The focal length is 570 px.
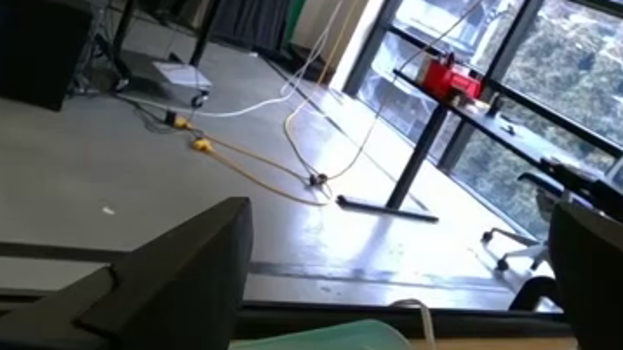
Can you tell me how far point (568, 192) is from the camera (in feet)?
6.836

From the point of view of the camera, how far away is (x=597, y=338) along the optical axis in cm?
8.8

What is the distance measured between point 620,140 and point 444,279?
160.6 centimetres

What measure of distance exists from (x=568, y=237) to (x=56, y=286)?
5.691ft

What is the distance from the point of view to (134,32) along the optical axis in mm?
3588

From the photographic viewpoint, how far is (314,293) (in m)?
2.169

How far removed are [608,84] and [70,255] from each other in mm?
3249

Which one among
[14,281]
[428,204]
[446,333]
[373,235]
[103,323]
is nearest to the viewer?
[103,323]

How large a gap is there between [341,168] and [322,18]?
1710 mm

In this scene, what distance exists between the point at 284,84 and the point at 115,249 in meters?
2.921

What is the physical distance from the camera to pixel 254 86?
13.763ft

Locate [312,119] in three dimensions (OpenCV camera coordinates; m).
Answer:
(0.012, -0.414, 4.140)

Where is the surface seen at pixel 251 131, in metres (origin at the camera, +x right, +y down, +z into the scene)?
(-0.354, -0.265, 3.392)

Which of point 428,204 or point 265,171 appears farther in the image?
point 428,204

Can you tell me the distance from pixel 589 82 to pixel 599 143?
1.444 ft

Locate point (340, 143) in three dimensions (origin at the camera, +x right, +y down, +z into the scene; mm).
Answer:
(205, -223, 3928)

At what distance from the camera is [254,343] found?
31.6 centimetres

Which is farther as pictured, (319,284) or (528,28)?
(528,28)

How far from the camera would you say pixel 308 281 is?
2.230 m

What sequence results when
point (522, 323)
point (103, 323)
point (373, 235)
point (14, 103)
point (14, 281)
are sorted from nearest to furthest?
point (103, 323)
point (522, 323)
point (14, 281)
point (14, 103)
point (373, 235)

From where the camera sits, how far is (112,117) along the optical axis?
2779mm

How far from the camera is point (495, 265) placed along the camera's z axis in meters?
3.206

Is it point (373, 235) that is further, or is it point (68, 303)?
point (373, 235)
